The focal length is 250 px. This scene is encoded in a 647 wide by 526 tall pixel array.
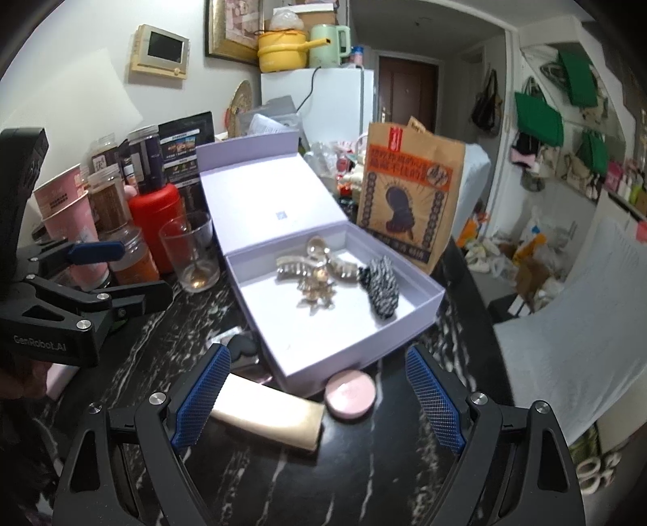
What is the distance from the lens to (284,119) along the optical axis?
606mm

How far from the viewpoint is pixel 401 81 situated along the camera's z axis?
268.5 cm

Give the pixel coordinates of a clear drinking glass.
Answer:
(189, 251)

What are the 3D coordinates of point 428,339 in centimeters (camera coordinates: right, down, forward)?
(14.6, 8.4, 30.0)

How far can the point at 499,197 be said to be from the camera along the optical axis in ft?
5.01

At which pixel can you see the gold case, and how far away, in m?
[268,418], 0.183 m

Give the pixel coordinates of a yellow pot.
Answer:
[282, 48]

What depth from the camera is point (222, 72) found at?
68.2 cm

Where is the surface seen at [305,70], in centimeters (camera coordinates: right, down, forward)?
(-5.5, -89.0, 80.5)

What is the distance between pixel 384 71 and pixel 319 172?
11.717ft

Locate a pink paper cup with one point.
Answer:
[67, 211]

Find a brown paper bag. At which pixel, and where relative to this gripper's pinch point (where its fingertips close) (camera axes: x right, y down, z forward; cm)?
(409,194), offset (13.9, -16.3, 22.4)

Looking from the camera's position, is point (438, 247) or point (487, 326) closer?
point (487, 326)

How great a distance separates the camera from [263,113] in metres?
0.60

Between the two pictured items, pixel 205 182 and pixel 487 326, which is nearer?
pixel 487 326

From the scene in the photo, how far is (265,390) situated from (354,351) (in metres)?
0.09

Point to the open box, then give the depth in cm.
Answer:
[404,319], 26.0 cm

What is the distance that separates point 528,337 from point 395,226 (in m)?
0.61

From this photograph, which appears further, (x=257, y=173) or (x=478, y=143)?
(x=478, y=143)

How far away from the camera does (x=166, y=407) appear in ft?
0.22

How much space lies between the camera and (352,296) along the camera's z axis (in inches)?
14.26

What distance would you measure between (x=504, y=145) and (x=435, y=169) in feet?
5.75

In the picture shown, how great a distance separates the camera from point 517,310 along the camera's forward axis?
1.09 meters
